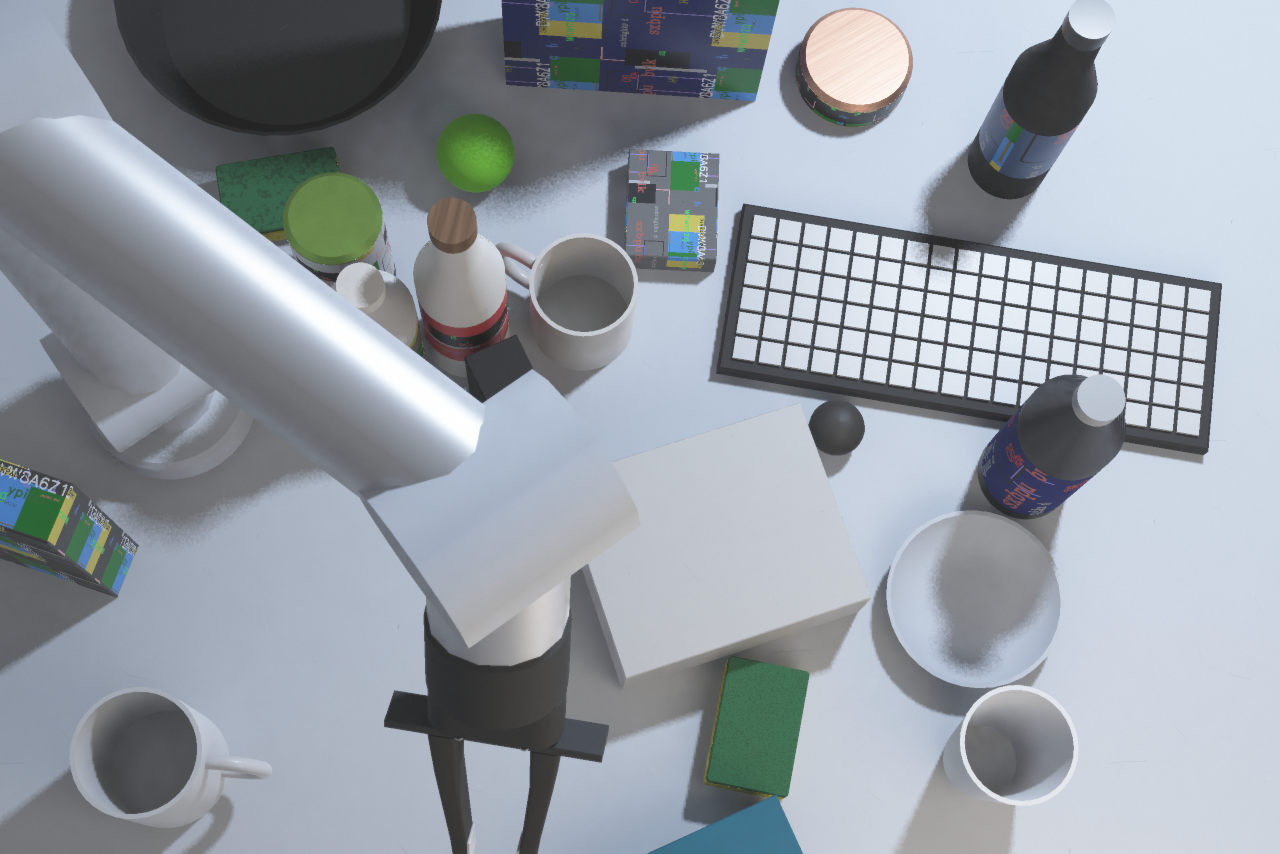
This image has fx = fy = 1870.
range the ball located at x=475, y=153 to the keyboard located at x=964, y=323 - 0.37m
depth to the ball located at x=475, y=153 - 1.34m
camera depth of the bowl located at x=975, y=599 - 1.32m
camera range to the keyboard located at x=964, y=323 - 1.36m
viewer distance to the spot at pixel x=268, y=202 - 1.35m
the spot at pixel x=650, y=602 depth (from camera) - 1.25m
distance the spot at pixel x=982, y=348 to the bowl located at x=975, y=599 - 0.18m
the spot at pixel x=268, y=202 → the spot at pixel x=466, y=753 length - 0.42m
